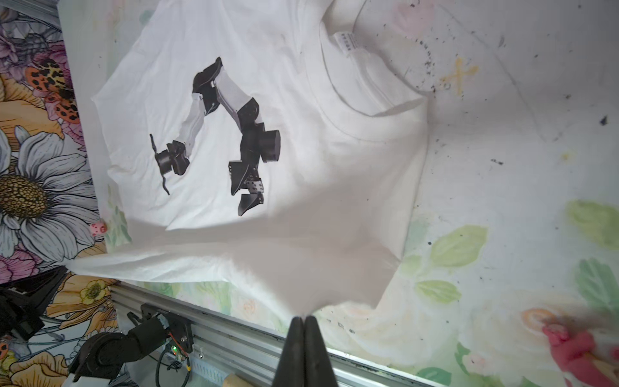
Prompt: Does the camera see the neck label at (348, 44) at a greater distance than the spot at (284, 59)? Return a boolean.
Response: false

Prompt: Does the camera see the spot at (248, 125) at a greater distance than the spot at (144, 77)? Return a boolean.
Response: false

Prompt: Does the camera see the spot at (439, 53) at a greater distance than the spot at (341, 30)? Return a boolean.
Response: false

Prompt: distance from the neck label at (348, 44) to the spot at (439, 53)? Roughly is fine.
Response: 79 millimetres

